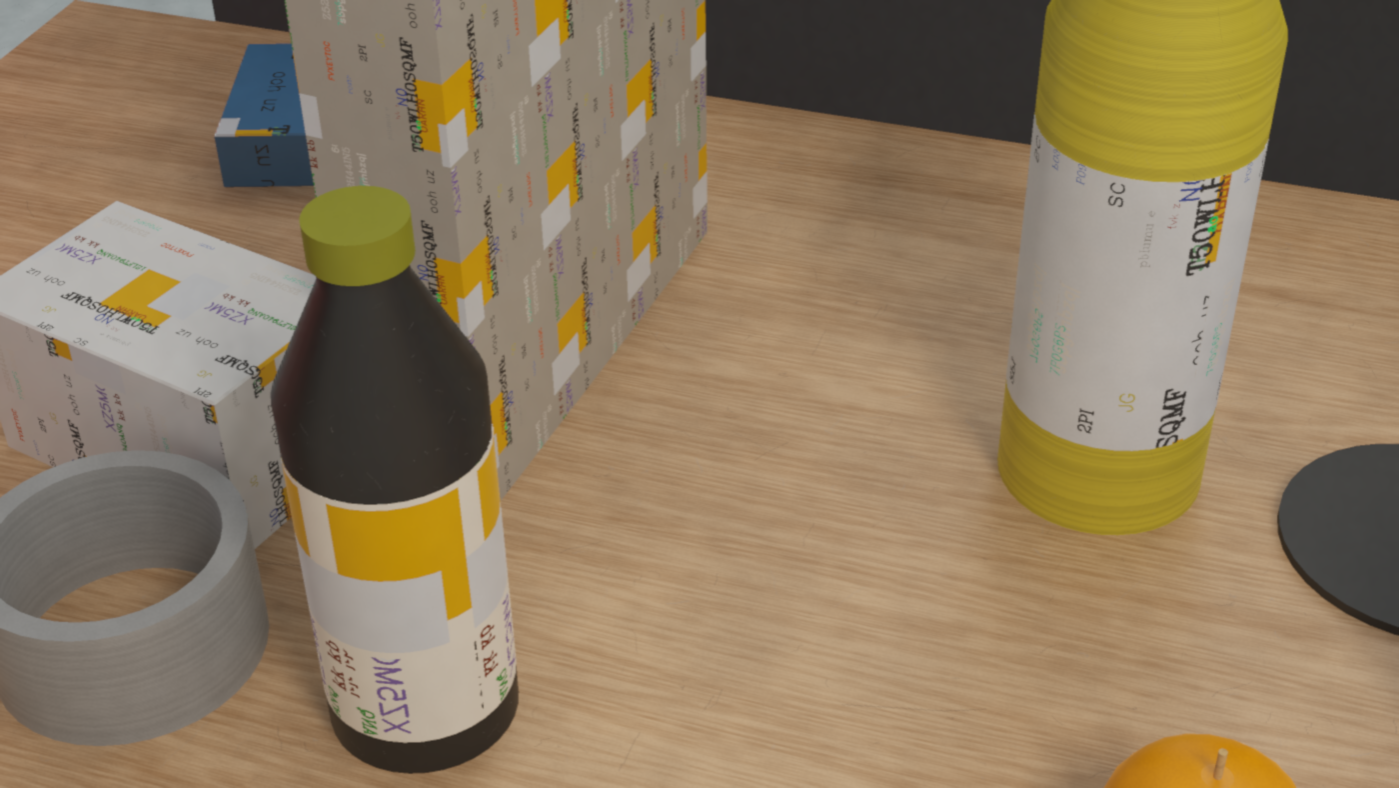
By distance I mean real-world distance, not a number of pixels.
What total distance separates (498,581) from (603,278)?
7.71 inches

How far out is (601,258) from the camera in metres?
0.756

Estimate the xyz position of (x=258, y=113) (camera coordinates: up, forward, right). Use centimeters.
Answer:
(12.9, 89.6, -20.4)

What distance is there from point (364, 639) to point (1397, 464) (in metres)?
0.393

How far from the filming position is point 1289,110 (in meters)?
1.026

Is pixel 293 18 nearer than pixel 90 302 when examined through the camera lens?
Yes

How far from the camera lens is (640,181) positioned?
2.542 ft

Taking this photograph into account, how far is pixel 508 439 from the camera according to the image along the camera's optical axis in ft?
2.346

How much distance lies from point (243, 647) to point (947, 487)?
26.3 cm

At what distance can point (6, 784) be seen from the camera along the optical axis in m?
0.618

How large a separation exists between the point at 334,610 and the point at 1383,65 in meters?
0.661

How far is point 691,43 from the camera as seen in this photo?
0.790 metres

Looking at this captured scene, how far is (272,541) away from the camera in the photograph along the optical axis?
0.707 m

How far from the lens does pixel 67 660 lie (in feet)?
1.990

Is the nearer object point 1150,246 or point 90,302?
point 1150,246

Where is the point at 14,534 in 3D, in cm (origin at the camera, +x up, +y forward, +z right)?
(-4.7, 65.4, -23.1)

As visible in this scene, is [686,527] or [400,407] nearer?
[400,407]

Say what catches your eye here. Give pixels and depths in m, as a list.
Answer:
- bottle [394,497]: 0.549 m
